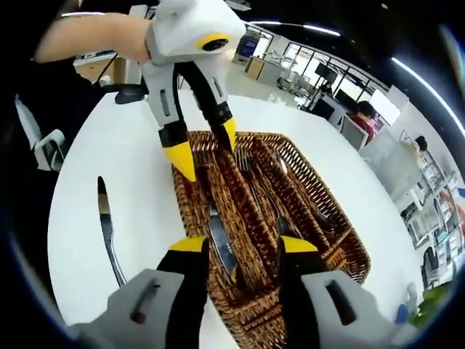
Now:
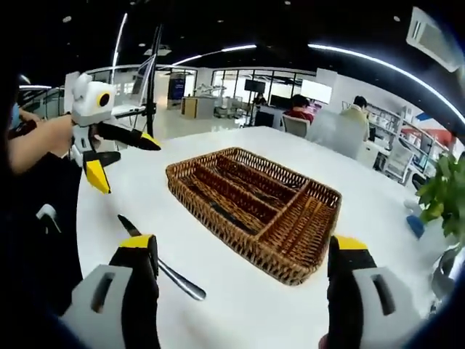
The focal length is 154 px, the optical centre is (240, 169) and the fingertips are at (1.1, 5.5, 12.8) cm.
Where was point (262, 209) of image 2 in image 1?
[273, 256]
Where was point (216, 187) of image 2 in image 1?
[232, 188]
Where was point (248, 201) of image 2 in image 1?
[260, 234]
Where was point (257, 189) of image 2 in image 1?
[284, 210]
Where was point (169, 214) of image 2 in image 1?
[154, 201]
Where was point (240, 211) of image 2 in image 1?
[246, 240]
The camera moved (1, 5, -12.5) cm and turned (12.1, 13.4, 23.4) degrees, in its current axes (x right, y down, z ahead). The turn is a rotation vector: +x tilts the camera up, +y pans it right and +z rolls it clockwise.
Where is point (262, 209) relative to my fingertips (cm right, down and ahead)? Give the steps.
Match in image 1: (273, 256)
Lens distortion: too large to triangulate
Depth ~ 27.2 cm
Right of the camera = (x - centre x) * depth / focal length = (262 - 240) * 27.2 / 154 = 3.9 cm
Down from the camera = (y - centre y) * depth / focal length = (209 - 169) * 27.2 / 154 = 7.1 cm
From the fingertips = (right, down, depth) - fingertips = (3.9, 7.1, 27.2) - (1.1, 5.5, 12.8) = (2.8, 1.6, 14.4) cm
Would the fingertips close on that exact spot? no
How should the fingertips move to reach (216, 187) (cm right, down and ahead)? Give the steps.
Match in image 1: (232, 188)
Lens distortion: small
Corrected for the turn = (232, 188) rotated by (-12.1, -13.4, -23.4) degrees = (210, 232)
Parallax in y = 232 - 187 = 45 px
Pixels from centre = 232 - 169 = 63 px
Depth = (focal length * move down - pixels from centre * move ahead) / parallax = (154 * 5 - 63 * (-12.5)) / 45 = (770 - (-787.5)) / 45 = 1557.5 / 45 = 34.6 cm
Right of the camera ~ -5.5 cm
Down from the camera ~ 3.9 cm
From the fingertips = (right, down, depth) - fingertips = (-5.5, 3.9, 34.6) - (1.1, 5.5, 12.8) = (-6.6, -1.6, 21.8) cm
Would the fingertips close on that exact spot? no
